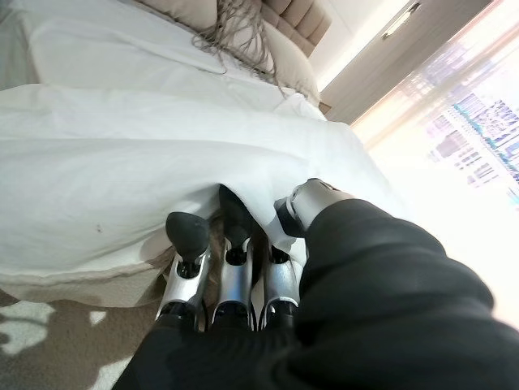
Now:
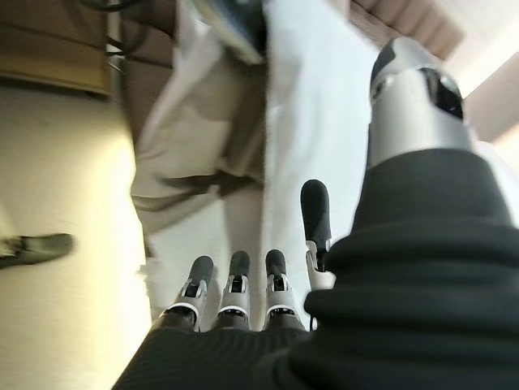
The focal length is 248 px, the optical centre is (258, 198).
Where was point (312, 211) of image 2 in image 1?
moved
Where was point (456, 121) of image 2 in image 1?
moved
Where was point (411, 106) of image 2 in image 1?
moved
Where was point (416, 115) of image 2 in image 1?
moved
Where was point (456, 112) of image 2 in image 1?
on the gripper
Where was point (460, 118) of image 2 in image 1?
on the gripper
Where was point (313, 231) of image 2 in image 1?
on the gripper
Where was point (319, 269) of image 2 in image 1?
on the gripper
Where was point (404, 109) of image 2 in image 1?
moved
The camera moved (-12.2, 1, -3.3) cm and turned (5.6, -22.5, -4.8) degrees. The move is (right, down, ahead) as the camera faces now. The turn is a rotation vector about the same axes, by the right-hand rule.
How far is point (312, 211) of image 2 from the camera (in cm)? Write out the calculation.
Match in image 1: it moved, so can't triangulate
Estimated depth ≈ 11.9 cm
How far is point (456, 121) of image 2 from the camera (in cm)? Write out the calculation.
Match in image 1: it moved, so can't triangulate
Estimated depth ≈ 5.5 cm
